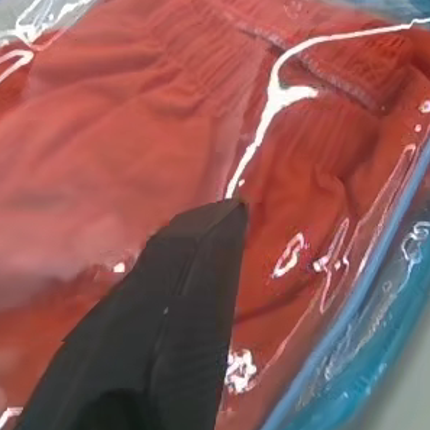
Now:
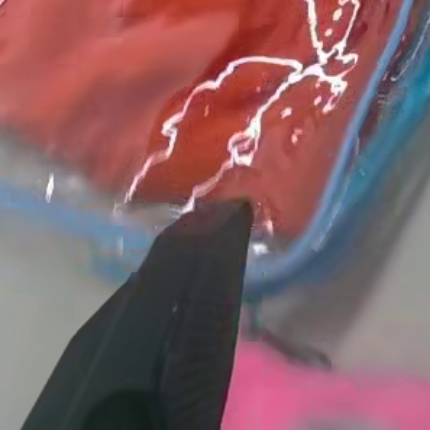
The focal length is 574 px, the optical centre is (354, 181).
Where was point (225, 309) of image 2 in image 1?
on the gripper
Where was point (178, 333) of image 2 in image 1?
on the gripper
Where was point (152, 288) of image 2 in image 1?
on the gripper
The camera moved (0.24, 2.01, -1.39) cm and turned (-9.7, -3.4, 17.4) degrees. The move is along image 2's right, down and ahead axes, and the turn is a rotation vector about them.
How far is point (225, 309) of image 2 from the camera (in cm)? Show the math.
Same point in image 1: it moves with the camera, so can't triangulate
Depth: about 8.2 cm
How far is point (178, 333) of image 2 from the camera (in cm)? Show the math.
Same point in image 1: it moves with the camera, so can't triangulate
Depth: about 6.3 cm
